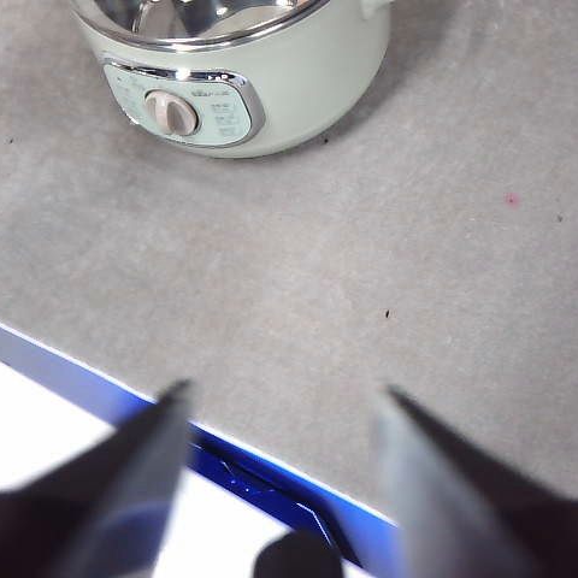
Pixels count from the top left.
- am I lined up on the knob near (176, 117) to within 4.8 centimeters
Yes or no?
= no
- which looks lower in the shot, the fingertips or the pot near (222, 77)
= the fingertips
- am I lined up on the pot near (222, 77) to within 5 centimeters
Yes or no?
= no
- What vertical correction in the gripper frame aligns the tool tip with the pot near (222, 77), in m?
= up 0.072
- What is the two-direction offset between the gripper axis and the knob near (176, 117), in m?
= left 0.083; up 0.045
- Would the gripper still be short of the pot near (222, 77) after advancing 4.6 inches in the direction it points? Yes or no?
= yes
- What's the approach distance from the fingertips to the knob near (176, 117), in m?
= 0.298
